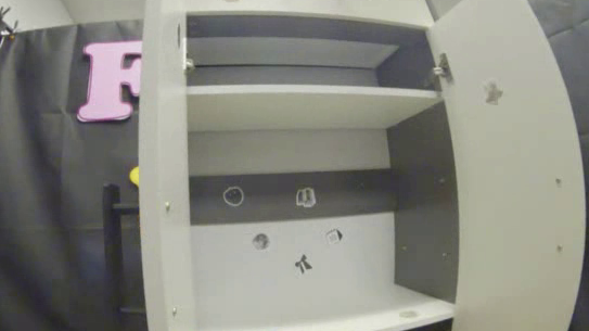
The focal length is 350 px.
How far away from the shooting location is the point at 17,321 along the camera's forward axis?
65.7cm

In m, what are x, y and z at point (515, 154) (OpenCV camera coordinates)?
(0.359, -0.022, 0.476)

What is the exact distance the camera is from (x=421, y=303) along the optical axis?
2.219 ft

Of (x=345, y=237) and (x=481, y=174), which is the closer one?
(x=481, y=174)

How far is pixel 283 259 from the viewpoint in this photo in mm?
767

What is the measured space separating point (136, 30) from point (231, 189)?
2.425 feet

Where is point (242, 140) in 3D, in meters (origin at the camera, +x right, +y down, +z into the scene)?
(-0.117, -0.065, 0.780)

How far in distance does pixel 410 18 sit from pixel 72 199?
99.2cm

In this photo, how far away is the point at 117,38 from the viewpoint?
3.194 feet

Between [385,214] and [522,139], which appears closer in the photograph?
[522,139]

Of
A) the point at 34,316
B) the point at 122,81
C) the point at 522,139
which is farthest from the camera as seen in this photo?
the point at 122,81

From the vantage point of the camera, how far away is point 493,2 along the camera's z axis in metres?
0.467

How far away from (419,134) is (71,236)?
3.082 ft

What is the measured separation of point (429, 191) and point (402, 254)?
0.197m

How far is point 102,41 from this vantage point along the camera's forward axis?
0.948 m

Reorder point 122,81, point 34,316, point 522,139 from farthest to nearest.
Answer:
1. point 122,81
2. point 34,316
3. point 522,139

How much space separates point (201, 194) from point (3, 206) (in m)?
0.595

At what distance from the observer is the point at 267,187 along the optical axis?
0.781 m

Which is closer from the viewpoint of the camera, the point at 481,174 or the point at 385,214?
the point at 481,174

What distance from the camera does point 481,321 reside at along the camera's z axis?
1.705 feet

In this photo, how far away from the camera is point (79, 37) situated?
911 mm

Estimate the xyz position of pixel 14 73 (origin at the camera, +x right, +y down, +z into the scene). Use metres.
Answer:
(-0.841, -0.343, 0.779)

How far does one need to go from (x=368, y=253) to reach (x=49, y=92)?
103.4 cm
